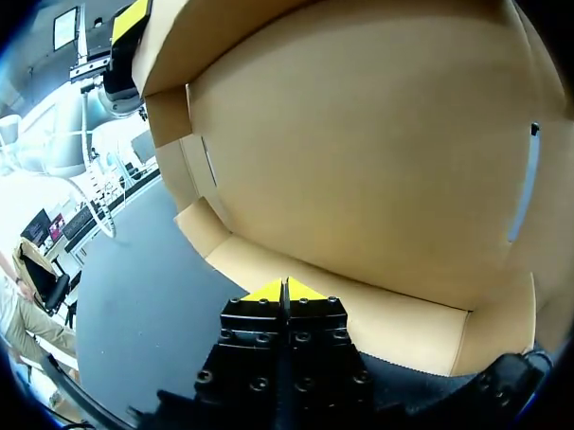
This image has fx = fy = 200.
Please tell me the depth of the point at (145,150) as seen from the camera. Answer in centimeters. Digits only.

220.5

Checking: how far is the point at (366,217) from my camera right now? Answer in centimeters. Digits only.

9.4

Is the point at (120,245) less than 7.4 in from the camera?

no

